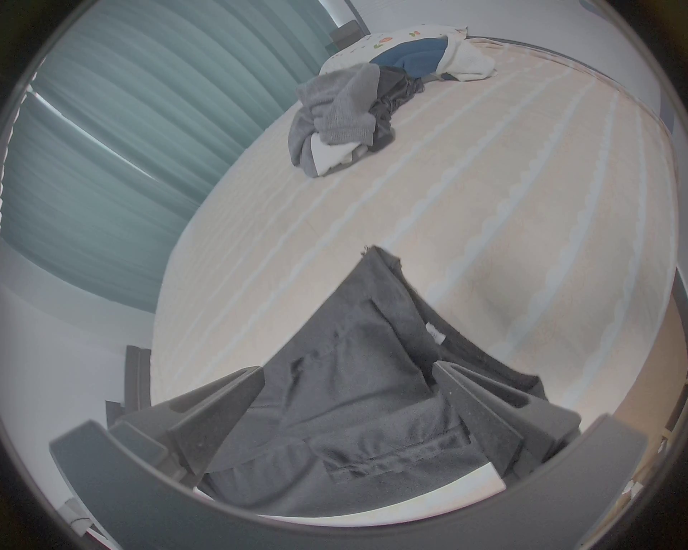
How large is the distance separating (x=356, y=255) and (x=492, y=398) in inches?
7.49

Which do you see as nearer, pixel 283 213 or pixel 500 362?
pixel 500 362

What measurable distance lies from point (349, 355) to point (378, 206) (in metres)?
0.18

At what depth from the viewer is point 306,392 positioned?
0.18 m

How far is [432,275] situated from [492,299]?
60 mm

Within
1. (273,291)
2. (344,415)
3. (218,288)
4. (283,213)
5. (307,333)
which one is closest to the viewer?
(344,415)

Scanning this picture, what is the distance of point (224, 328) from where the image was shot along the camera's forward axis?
31.9 centimetres

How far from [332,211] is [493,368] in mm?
269

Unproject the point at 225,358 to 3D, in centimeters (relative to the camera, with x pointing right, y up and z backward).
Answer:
(-21.7, -15.3, -28.8)

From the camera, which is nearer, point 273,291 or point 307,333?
point 307,333

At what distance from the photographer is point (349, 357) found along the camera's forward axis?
17.6cm

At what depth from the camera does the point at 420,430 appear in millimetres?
117

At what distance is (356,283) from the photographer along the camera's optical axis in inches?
7.88

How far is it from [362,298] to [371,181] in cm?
17.4

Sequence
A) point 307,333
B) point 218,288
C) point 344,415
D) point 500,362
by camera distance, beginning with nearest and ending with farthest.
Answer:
point 500,362 → point 344,415 → point 307,333 → point 218,288

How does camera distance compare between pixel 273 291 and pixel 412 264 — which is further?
pixel 273 291

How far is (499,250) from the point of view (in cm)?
14.1

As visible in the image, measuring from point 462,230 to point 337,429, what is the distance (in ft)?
0.76

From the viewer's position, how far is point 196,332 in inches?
15.49

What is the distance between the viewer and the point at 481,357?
124 mm

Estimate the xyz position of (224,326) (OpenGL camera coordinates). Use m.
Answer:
(-0.235, -0.101, -0.322)

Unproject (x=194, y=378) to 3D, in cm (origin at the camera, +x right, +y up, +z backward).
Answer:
(-35.6, -24.7, -33.5)

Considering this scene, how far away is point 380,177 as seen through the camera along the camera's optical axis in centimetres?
24.7
